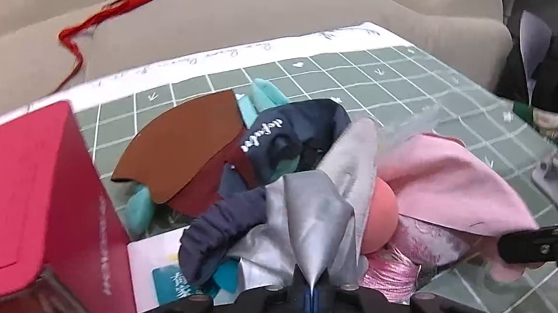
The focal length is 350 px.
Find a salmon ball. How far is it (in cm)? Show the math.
Location: (381, 215)
Edge pixels: (376, 251), (389, 186)
Apparent size = sqrt((389 - 376)^2 + (251 - 186)^2) = 66 px
True size: about 4.0 cm
Distance = focal length * true size / apparent size = 350 * 4.0 / 66 = 21.2 cm
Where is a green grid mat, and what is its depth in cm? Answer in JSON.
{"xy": [406, 85], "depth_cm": 40.1}
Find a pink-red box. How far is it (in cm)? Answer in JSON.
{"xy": [20, 205], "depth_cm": 9.2}
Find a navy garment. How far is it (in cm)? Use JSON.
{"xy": [304, 140], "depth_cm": 24.9}
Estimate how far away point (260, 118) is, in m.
0.245
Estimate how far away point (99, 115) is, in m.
0.334
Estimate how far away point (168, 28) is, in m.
0.526
